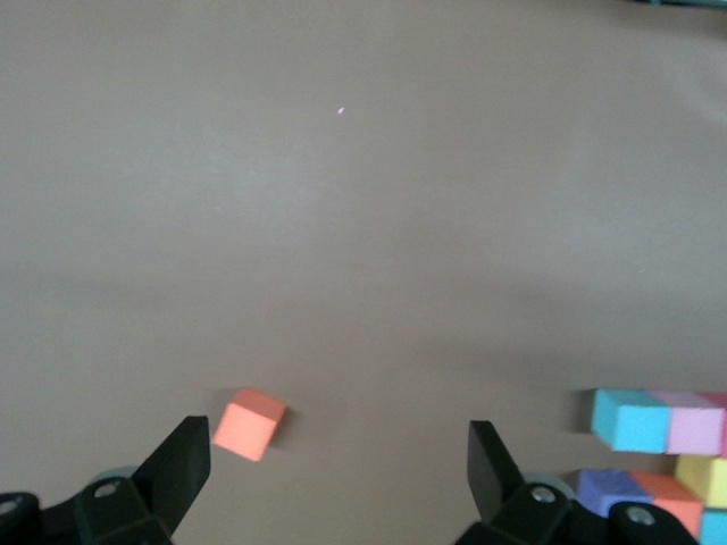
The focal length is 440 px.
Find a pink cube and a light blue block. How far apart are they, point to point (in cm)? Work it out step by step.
Pink cube: at (251, 419), depth ~ 55.4 cm
Light blue block: at (629, 420), depth ~ 53.2 cm
Difference in the image plane ~ 46.6 cm
Depth difference = 55.4 - 53.2 = 2.2 cm
Distance = sqrt(difference in the image plane**2 + depth difference**2) = sqrt(46.6**2 + 2.2**2) = 46.7 cm
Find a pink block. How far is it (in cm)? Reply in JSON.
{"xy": [698, 419], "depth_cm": 52.8}
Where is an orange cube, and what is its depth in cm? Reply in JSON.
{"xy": [670, 496], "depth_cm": 55.4}
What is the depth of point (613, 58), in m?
0.547
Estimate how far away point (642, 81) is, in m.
0.548
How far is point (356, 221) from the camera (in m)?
0.581
